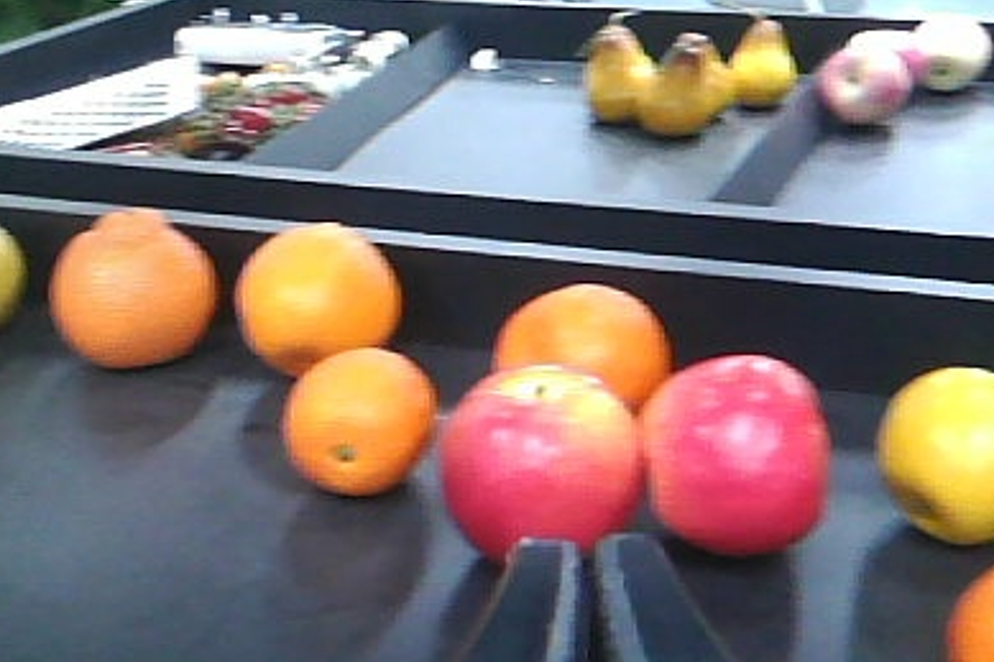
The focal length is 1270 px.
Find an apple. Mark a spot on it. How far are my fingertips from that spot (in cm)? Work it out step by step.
Where the fingertips would meet: pixel (584, 636), depth ≈ 12.0 cm
Apple: pixel (540, 440), depth ≈ 55.6 cm
Ahead = object depth − fingertip depth = 55.6 − 12.0 = 43.6 cm
Right of the fingertips ≈ -1.9 cm
Down from the fingertips ≈ 2.3 cm
Total distance = √(ahead² + right² + down²) = √(43.6² + (-1.9)² + 2.3²) = 43.7 cm
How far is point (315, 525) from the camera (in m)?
0.633
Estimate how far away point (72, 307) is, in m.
0.764
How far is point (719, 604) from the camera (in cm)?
57.2
